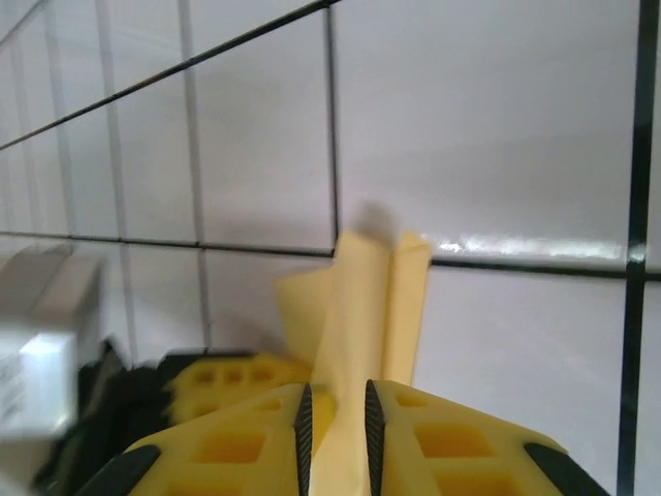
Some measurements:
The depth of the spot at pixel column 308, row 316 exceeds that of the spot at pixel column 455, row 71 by 54 mm.
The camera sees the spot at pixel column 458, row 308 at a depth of 138 mm.
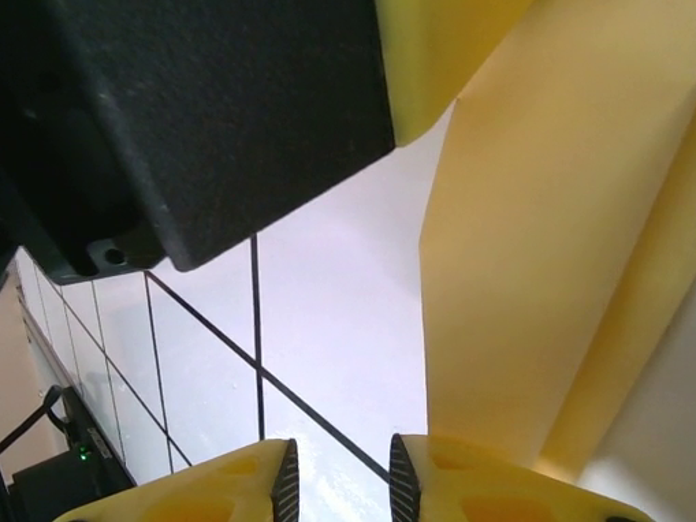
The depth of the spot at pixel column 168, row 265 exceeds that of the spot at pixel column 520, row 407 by 125 mm.
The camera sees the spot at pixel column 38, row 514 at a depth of 392 mm.
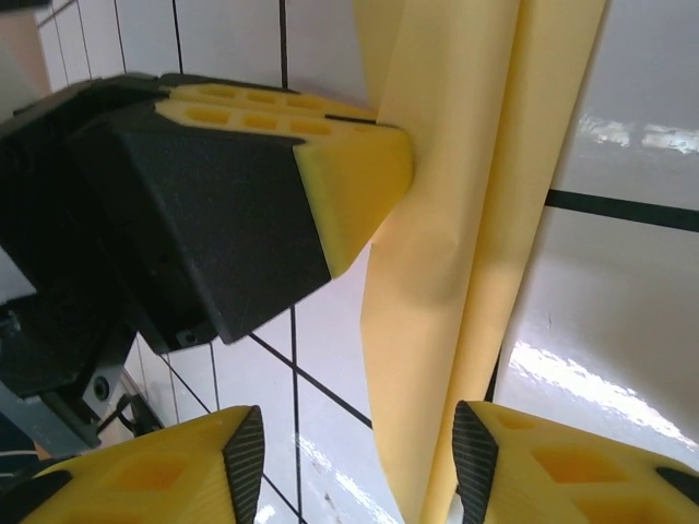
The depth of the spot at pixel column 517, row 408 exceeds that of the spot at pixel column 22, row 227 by 42 mm.
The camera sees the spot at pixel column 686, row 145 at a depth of 79 mm.
